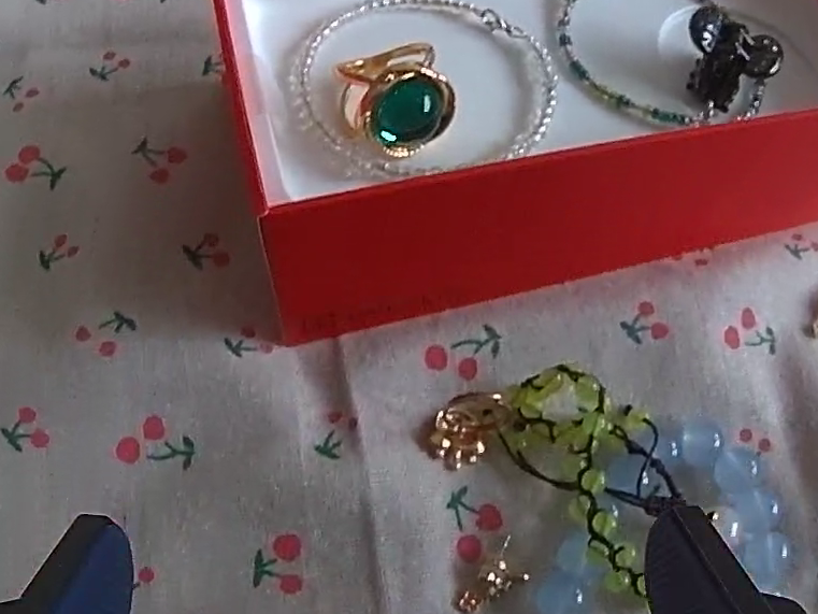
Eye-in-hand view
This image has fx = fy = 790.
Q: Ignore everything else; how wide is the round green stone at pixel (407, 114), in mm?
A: 18 mm
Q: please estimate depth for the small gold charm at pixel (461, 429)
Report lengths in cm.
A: 18.3 cm
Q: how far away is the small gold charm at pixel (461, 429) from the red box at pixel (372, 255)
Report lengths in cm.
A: 4.8 cm
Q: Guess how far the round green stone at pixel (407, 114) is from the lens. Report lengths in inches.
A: 6.6 in
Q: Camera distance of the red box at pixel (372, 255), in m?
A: 0.165 m
